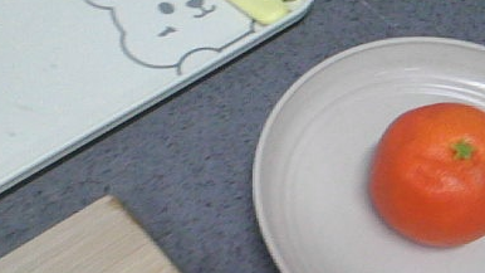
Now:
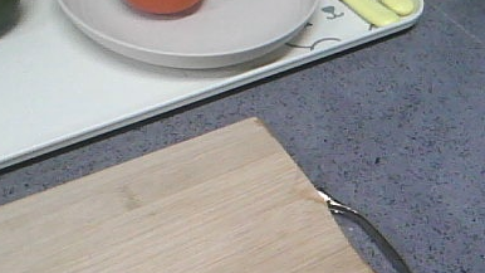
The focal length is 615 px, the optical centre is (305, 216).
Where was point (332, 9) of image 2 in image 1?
[199, 2]
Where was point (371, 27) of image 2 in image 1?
[253, 24]
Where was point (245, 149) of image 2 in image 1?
[99, 248]
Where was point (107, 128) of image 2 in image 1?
out of view
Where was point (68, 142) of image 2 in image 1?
out of view
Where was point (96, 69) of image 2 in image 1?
out of view
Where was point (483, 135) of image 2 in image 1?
hidden
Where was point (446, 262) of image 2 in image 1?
out of view
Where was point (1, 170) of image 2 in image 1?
out of view
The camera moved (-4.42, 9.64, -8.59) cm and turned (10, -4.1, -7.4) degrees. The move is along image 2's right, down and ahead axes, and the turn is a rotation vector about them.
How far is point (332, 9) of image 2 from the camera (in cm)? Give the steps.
Match in image 1: (199, 2)
Lens distortion: small
Without the rotation = (199, 2) rotated by (-10, 4.1, 7.4) degrees = (268, 109)
Parallax in y = 109 - 9 = 100 px
Pixels from centre = 109 - 216 = -107 px
Depth = (focal length · move down - pixels from centre · move ahead) / parallax = (615 · 9.64 - (-107) · (-8.59)) / 100 = (5928.6 - 919.13) / 100 = 5009.47 / 100 = 50.1 cm
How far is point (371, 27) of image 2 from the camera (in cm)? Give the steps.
Match in image 1: (253, 24)
Lens distortion: small
Without the rotation = (253, 24) rotated by (-10, 4.1, 7.4) degrees = (316, 135)
Parallax in y = 135 - 27 = 108 px
Pixels from centre = 135 - 216 = -81 px
Depth = (focal length · move down - pixels from centre · move ahead) / parallax = (615 · 9.64 - (-81) · (-8.59)) / 108 = (5928.6 - 695.79) / 108 = 5232.81 / 108 = 48.5 cm
